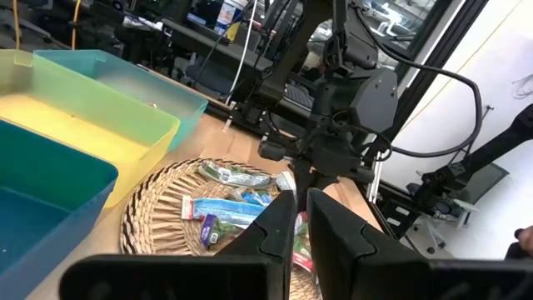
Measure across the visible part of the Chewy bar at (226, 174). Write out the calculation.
Real size ≈ 11.9 cm
Endpoints: (199, 167), (269, 185)
Apparent size = sqrt((269 - 199)^2 + (185 - 167)^2) = 72 px
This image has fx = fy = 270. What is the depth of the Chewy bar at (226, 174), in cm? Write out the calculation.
Distance from the camera = focal length * real size / apparent size = 270 * 11.9 / 72 = 44.6 cm
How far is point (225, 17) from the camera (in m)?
1.283
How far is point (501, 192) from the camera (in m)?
2.007
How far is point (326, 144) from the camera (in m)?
0.355
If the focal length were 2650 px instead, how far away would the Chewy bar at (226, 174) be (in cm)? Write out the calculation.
Distance from the camera = focal length * real size / apparent size = 2650 * 11.9 / 72 = 438.0 cm
